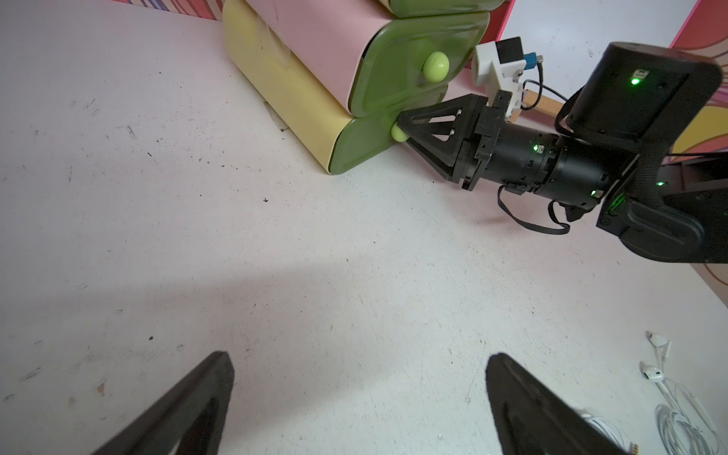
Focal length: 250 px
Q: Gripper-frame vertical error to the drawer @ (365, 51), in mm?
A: 108 up
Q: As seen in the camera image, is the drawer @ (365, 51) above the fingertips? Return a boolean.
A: true
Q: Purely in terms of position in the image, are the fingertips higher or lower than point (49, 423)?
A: higher
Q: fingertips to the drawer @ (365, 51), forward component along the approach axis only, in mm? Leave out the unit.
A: 142
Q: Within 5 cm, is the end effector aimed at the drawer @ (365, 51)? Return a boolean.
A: false
